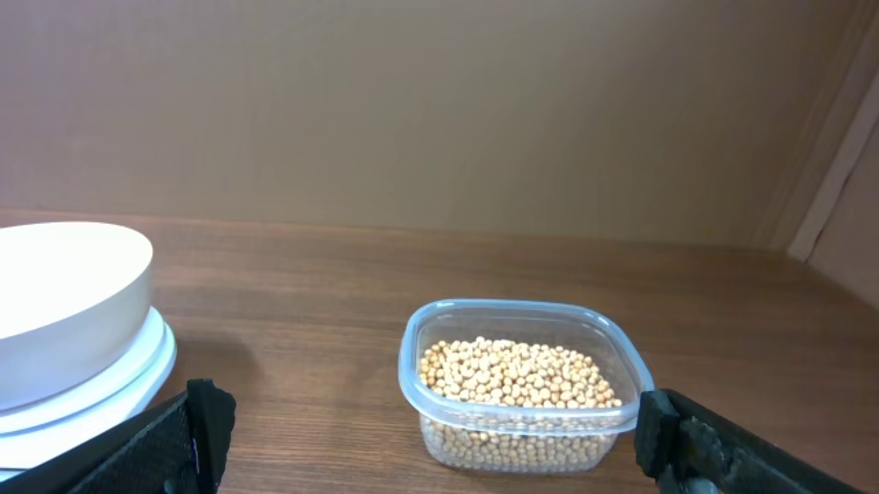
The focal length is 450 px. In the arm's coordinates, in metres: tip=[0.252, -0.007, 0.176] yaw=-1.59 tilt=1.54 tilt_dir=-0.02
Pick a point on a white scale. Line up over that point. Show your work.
White scale: at (47, 426)
Spot straight below the gripper: below the picture
Gap right in the picture ≈ -0.230 m
Gap up in the picture ≈ 0.126 m
Picture right, in the arm's axes = (cos(yaw), sin(yaw)) = (cos(-1.59), sin(-1.59)) = (-0.019, -1.000)
Picture up, in the arm's axes = (-sin(yaw), cos(yaw)) = (1.000, -0.019)
Move = gap right · picture right + gap up · picture up = -0.230 · (-0.019, -1.000) + 0.126 · (1.000, -0.019) = (0.130, 0.228) m
Goal = tip + move = (0.252, -0.007) + (0.130, 0.228) = (0.382, 0.221) m
Distance to move = √(0.130² + 0.228²) = 0.262 m
Already lined up (within 0.02 m)? 0.262 ≥ 0.02, so no
